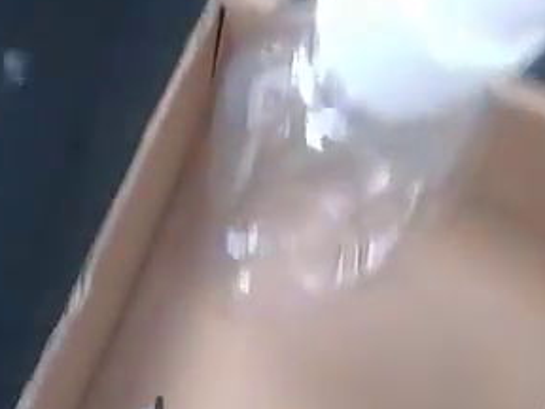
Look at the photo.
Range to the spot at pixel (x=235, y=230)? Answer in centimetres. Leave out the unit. 20.9
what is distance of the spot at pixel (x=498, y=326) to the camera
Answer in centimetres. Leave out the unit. 20.9
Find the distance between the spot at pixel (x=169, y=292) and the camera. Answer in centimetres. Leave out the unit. 20.4
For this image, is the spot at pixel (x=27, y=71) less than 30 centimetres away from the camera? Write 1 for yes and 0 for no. 1
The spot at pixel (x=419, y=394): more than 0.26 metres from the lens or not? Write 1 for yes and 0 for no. 0
